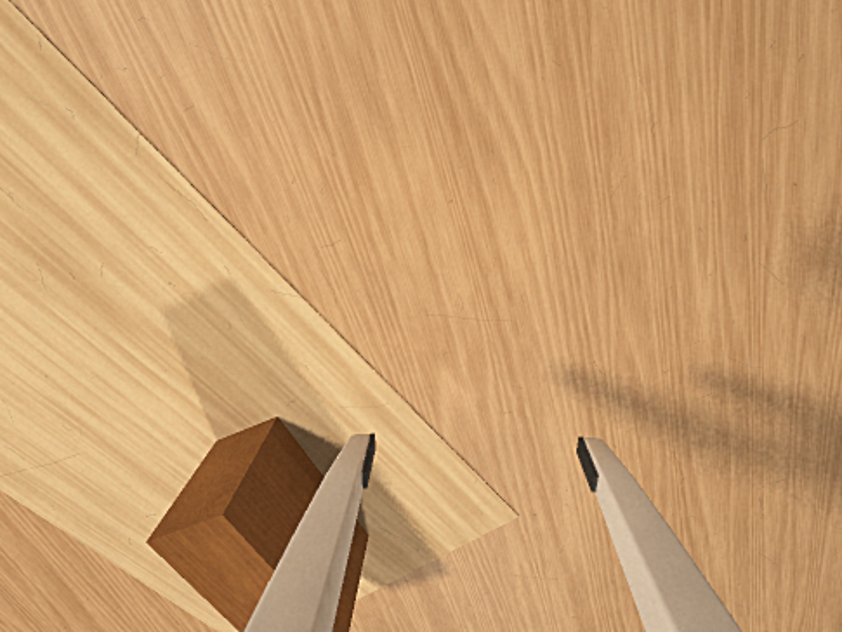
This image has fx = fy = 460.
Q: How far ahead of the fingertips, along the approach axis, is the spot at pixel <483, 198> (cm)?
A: Estimated 9.8 centimetres.
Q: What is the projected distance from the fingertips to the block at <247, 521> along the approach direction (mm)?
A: The block at <247, 521>: 44 millimetres.
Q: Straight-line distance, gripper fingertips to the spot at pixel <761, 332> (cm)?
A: The fingertips are 17.9 centimetres from the spot at pixel <761, 332>.
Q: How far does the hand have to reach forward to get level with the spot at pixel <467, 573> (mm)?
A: Around 108 millimetres forward.
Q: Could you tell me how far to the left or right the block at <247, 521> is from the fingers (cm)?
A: Looks like 10.2 centimetres left.
